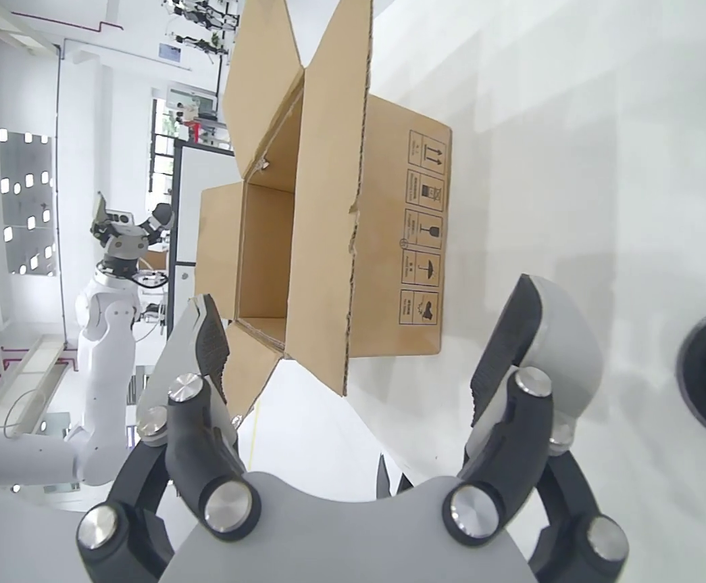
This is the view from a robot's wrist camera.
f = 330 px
- Which is closer: the spot at column 450, row 402, the spot at column 359, row 397?
- The spot at column 450, row 402, it seems.
- I want to know how far the spot at column 284, row 24 is from the camera. Answer in cm.
- Depth: 24.8 cm.
- Is the distance from the camera to the spot at column 703, row 138 greater than the distance to the spot at column 450, row 294? Answer yes or no.
- no
